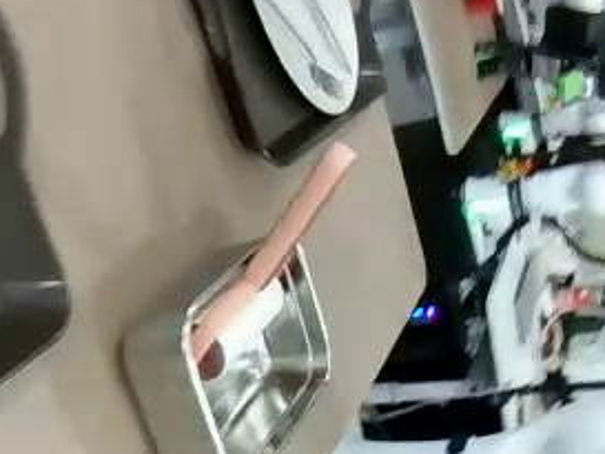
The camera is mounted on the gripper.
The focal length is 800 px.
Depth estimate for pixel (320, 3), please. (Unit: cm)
85.2 centimeters
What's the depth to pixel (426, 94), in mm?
1887 millimeters
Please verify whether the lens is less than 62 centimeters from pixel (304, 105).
nope
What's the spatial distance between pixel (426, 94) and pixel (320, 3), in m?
1.073 meters
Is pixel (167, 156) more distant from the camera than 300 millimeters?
yep
